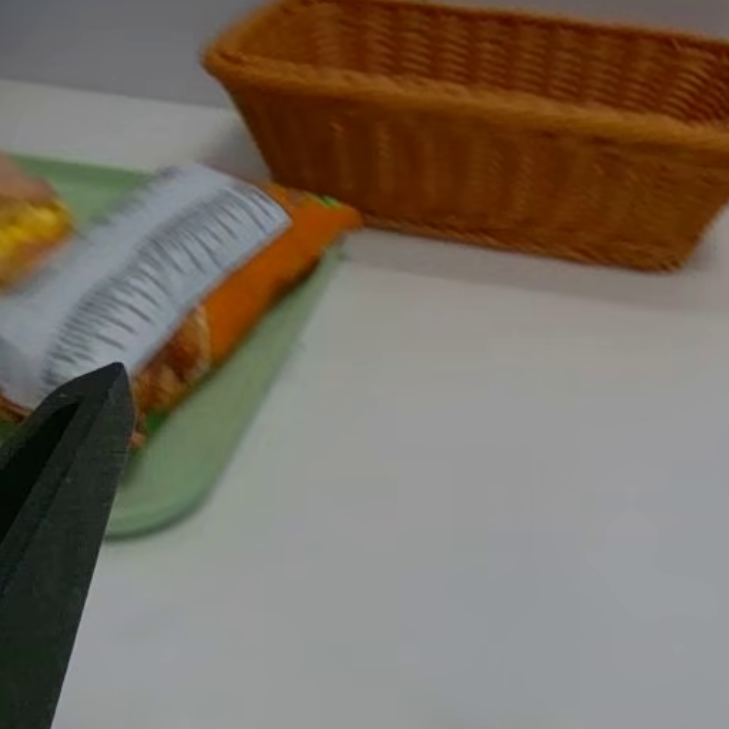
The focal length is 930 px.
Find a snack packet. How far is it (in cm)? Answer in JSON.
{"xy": [160, 286], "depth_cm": 33.3}
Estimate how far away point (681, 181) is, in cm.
44.2
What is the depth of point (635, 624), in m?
0.28
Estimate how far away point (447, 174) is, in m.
0.47
